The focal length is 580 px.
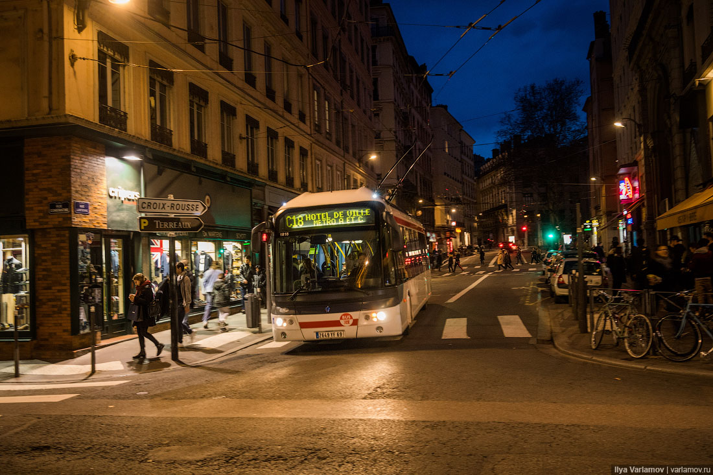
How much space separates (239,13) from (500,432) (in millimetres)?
20757

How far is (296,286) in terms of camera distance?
11.1 meters

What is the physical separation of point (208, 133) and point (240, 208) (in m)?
3.32

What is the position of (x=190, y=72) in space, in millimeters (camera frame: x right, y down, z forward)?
(-5285, -5254, 18641)

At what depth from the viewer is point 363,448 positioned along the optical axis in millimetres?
5254

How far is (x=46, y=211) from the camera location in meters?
12.8

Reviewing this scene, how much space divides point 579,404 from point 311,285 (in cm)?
566

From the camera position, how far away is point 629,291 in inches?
397

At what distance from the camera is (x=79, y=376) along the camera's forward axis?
10742mm

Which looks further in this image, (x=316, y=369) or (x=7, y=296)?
(x=7, y=296)

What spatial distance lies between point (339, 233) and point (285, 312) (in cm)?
181

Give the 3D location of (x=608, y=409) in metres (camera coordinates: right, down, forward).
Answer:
(2.76, 1.88, 6.38)

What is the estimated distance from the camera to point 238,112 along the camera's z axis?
22.2 m

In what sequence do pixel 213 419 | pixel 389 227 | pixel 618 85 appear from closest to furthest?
pixel 213 419, pixel 389 227, pixel 618 85

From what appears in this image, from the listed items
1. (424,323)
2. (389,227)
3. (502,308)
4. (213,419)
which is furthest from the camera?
(502,308)

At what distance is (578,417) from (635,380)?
2.30 m

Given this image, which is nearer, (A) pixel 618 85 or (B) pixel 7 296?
(B) pixel 7 296

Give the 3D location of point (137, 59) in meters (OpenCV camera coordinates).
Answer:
(-5.88, -4.79, 15.71)

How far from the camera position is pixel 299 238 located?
1134 cm

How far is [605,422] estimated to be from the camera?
584 centimetres

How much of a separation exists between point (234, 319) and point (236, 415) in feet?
40.8

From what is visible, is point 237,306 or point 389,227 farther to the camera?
point 237,306

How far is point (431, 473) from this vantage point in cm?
457
